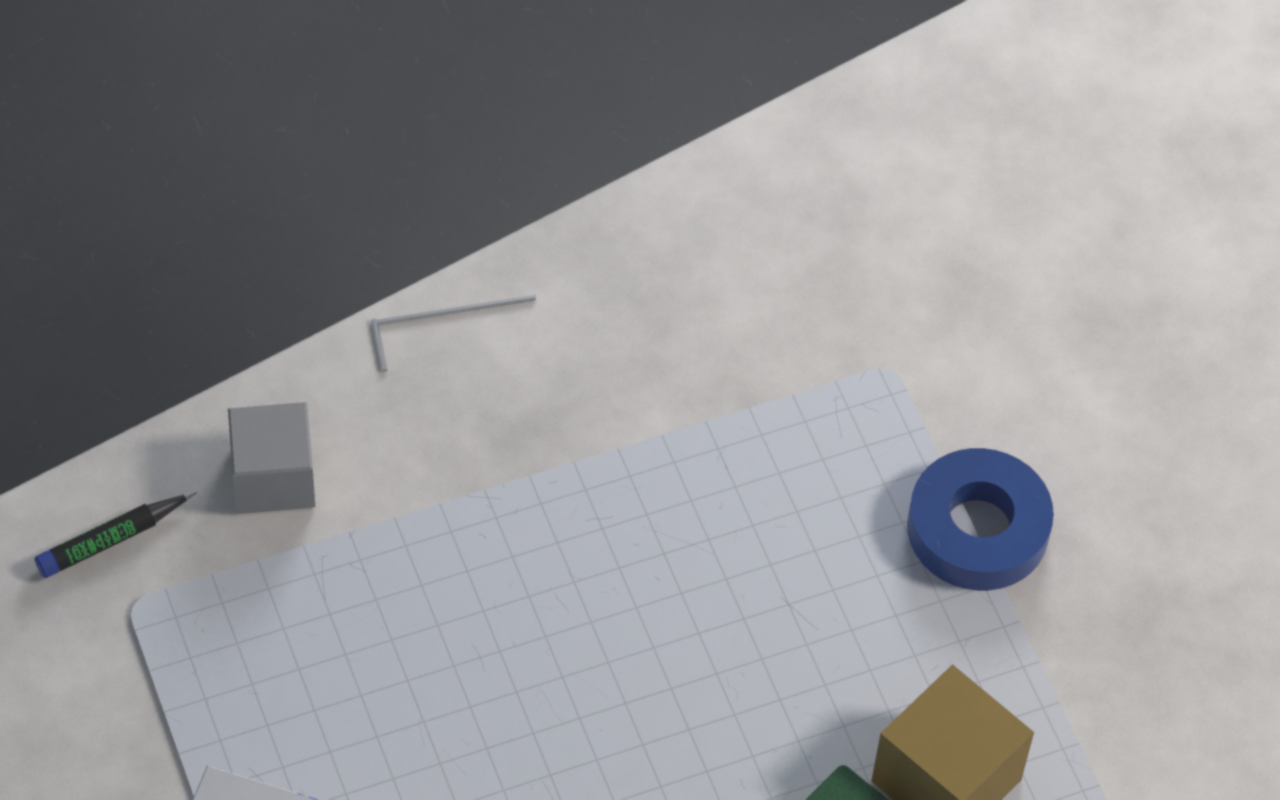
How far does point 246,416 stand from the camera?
191.0cm

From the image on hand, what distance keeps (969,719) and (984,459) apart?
0.165 m

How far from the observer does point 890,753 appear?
1822 mm

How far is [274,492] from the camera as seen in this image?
6.270 ft

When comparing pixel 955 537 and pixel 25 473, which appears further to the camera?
pixel 25 473

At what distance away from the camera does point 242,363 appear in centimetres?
295.0

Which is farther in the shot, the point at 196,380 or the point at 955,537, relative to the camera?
the point at 196,380

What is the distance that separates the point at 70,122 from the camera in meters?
3.062

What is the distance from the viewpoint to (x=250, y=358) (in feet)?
9.688

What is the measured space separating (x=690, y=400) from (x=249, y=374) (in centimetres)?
22.3

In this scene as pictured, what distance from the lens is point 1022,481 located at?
1.926 m

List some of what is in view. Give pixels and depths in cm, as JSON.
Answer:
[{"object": "marker", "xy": [106, 535], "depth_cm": 190.4}, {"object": "cube", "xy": [952, 745], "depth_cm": 181.3}]

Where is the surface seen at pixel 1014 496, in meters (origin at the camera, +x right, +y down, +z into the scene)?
(0.184, 0.047, 1.922)

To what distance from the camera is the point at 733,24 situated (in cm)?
313.5

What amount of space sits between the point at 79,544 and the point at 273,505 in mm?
97

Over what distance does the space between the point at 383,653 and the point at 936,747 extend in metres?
0.274

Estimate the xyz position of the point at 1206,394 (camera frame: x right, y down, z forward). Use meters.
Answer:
(0.288, -0.003, 1.983)

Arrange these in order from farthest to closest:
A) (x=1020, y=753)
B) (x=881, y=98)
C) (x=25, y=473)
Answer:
(x=25, y=473) → (x=881, y=98) → (x=1020, y=753)
